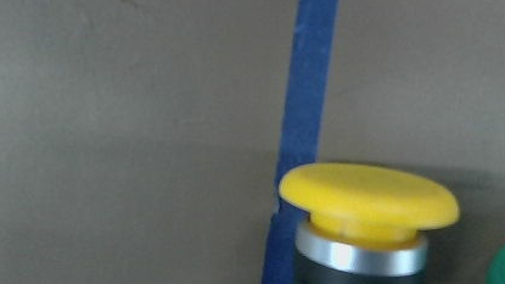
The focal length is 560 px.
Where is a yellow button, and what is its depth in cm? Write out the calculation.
Location: (359, 205)
Edge pixels: (282, 195), (458, 217)
Apparent size = sqrt((458 - 282)^2 + (217 - 195)^2) = 177 px
Actual size ≈ 4.1 cm
Distance from the camera = focal length * actual size / apparent size = 560 * 4.1 / 177 = 13.0 cm
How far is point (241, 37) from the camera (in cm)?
14.7
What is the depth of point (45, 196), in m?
0.15
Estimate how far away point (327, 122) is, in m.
0.15
